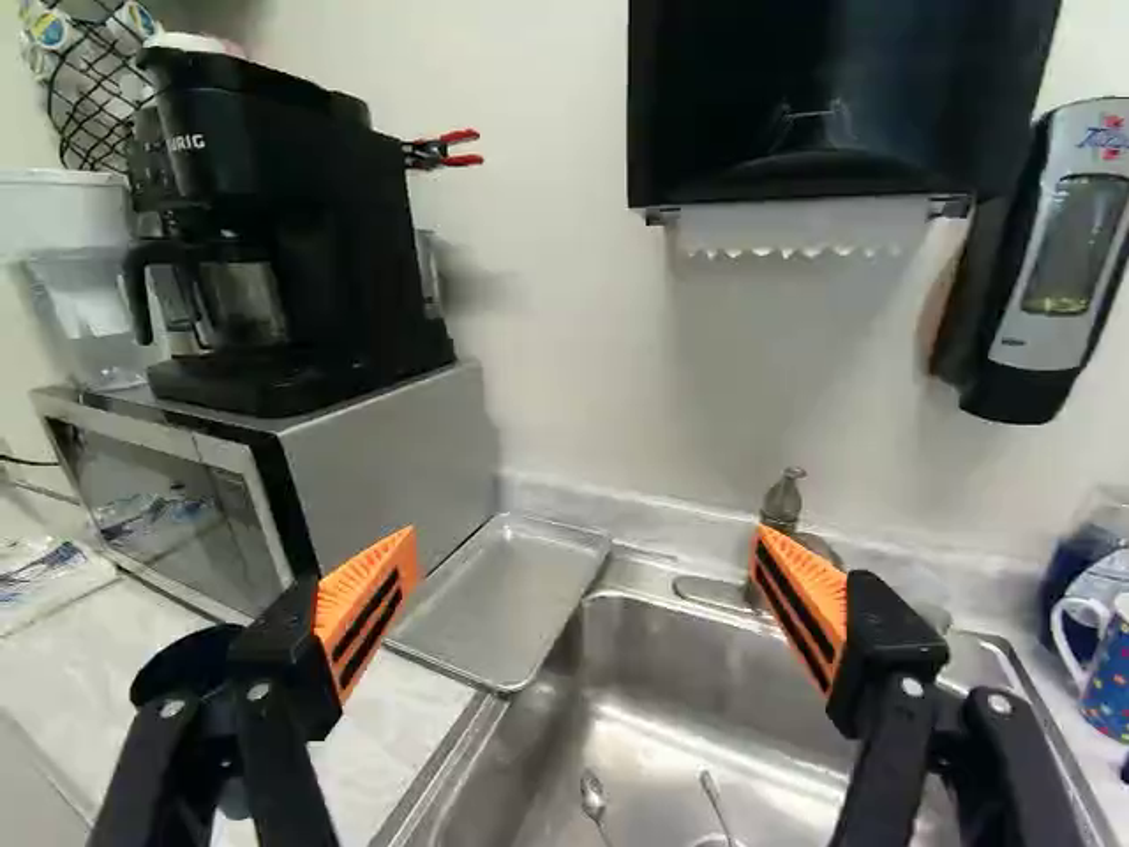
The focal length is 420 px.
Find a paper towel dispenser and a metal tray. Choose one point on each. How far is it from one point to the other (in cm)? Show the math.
Paper towel dispenser: pixel (759, 97), depth ≈ 32.2 cm
Metal tray: pixel (484, 622), depth ≈ 60.0 cm
Offset across the image ≈ 59.4 cm
Depth offset = 60.0 - 32.2 = 27.8 cm
Total distance = √(offset across the image² + depth offset²) = √(59.4² + 27.8²) = 65.6 cm
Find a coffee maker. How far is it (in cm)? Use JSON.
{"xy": [272, 189], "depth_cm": 40.1}
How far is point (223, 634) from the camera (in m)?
0.389
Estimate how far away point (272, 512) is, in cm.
41.3
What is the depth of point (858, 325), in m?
0.544
